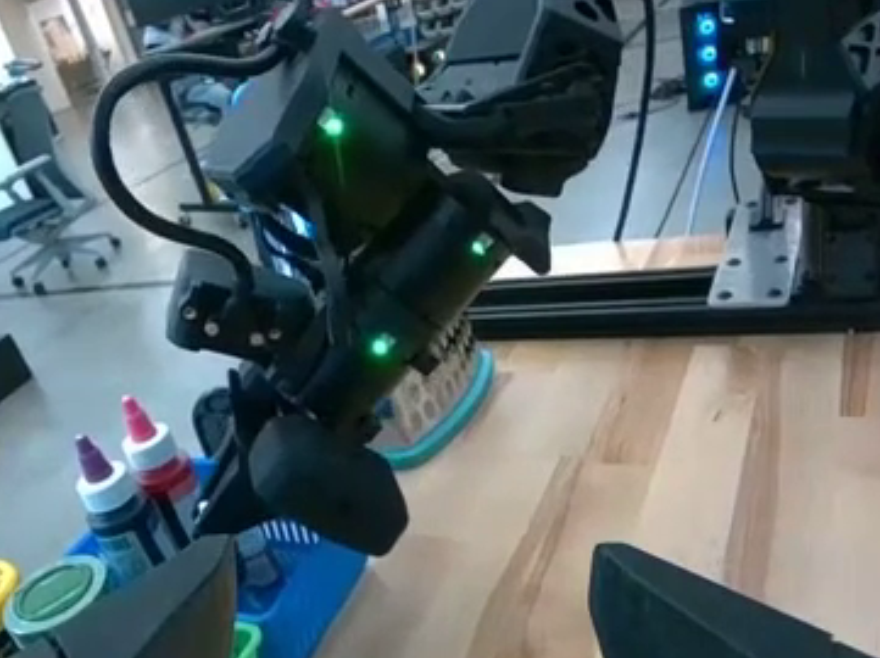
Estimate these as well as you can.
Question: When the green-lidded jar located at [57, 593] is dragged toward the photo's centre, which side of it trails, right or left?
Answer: Left

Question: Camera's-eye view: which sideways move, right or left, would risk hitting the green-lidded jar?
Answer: Left

